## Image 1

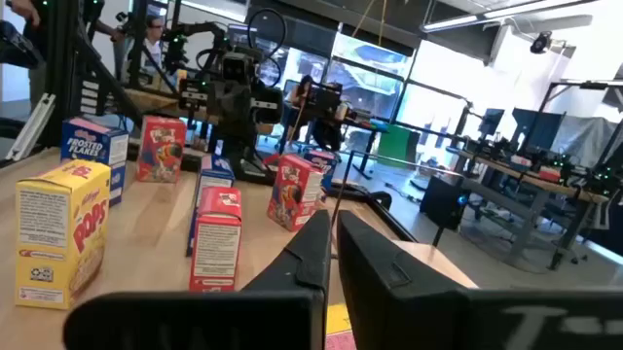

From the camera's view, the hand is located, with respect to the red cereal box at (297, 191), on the right.
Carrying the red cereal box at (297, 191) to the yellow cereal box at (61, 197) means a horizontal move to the left in the frame.
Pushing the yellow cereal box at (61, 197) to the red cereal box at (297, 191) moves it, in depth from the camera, farther
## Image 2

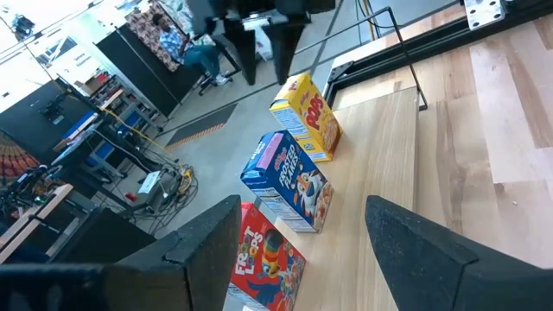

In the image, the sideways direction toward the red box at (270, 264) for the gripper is left.
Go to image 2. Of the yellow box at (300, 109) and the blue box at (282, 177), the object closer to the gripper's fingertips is the blue box.
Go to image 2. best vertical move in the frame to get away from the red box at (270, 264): up
